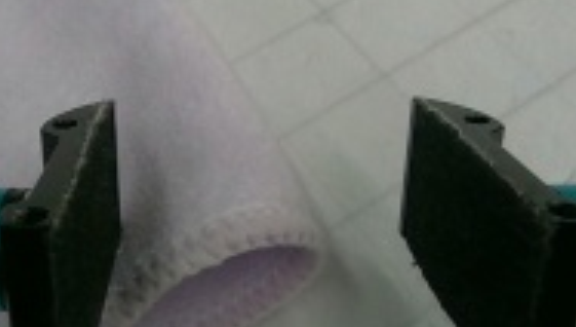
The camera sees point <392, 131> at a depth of 13 centimeters.
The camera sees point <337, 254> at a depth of 12 centimeters.
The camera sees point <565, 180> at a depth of 13 centimeters.
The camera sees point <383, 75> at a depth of 14 centimeters.
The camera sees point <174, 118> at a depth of 10 centimeters.
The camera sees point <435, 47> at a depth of 14 centimeters.
